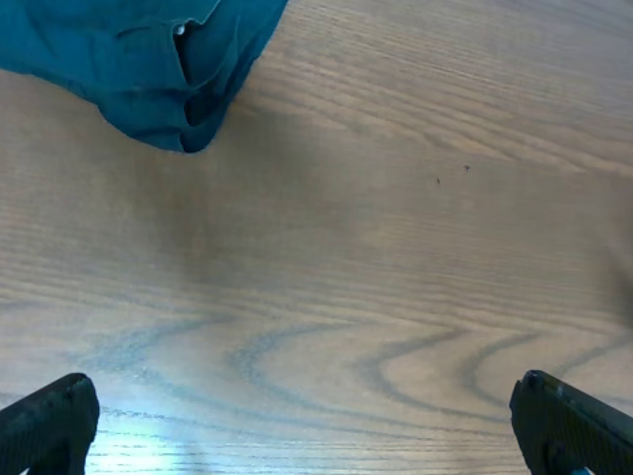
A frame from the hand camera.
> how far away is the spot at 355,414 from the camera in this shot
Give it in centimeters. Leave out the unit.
37.5
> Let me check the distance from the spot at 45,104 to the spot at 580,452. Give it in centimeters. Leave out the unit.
41.2
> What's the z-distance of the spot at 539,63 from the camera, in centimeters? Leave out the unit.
51.1
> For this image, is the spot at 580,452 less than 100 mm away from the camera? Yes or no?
Yes
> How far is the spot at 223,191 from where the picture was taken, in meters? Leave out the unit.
0.381
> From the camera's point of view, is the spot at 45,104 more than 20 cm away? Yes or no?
Yes
